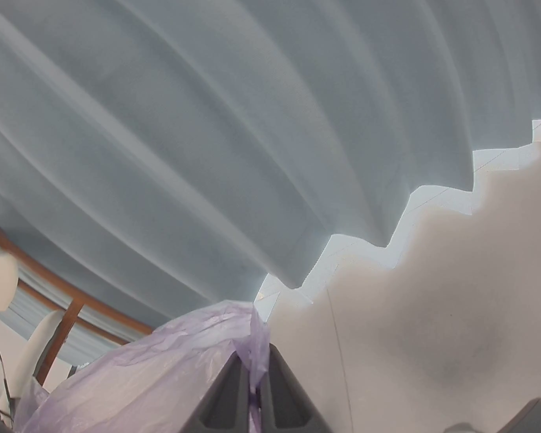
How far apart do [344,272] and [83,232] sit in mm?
618

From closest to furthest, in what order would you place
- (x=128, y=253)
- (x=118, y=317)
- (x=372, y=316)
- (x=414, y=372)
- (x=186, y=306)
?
(x=414, y=372) < (x=372, y=316) < (x=118, y=317) < (x=128, y=253) < (x=186, y=306)

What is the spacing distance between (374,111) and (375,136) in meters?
0.038

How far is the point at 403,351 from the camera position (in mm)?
234

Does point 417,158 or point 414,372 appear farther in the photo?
point 417,158

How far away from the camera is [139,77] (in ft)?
0.745

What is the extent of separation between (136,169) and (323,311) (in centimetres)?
46.8

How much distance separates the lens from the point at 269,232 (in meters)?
0.363

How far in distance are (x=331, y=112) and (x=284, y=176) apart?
0.139 meters

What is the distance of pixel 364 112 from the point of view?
26.5 cm

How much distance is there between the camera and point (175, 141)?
0.871 feet

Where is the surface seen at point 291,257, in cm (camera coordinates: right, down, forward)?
(4.1, 8.0, 39.7)

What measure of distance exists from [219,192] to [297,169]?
146 mm

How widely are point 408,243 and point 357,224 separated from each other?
10.9 centimetres

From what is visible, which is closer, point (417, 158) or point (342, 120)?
point (342, 120)

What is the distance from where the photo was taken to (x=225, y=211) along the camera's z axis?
320 millimetres

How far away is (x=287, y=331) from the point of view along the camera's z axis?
1.337ft

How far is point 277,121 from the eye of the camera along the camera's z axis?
304 millimetres

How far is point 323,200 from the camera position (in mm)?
402

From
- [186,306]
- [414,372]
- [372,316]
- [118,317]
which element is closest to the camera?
[414,372]

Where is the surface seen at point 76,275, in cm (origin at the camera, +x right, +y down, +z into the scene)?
(-49.1, 13.3, 36.7)

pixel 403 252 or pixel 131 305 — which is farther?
pixel 131 305

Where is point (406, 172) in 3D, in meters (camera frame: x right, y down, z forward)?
(0.272, -0.094, 0.366)
